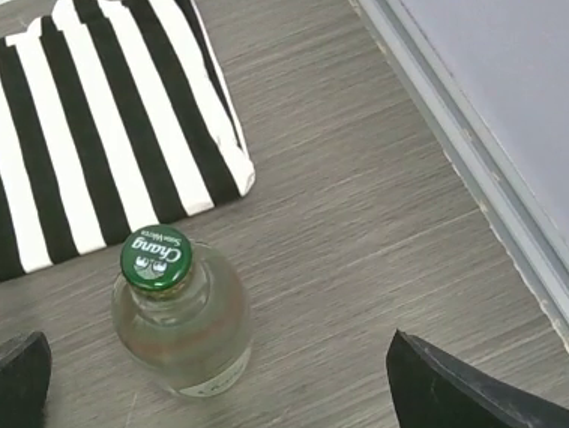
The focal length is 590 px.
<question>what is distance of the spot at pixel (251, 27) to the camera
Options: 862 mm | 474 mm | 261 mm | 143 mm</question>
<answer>474 mm</answer>
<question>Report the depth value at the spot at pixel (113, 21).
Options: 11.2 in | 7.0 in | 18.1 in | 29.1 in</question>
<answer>18.1 in</answer>
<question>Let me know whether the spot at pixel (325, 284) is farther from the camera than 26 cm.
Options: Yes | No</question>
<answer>Yes</answer>
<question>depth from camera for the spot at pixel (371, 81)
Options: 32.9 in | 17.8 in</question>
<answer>17.8 in</answer>
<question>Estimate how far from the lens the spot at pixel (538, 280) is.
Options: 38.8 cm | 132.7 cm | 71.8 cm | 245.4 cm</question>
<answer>38.8 cm</answer>
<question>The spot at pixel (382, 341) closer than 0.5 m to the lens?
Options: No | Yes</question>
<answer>Yes</answer>
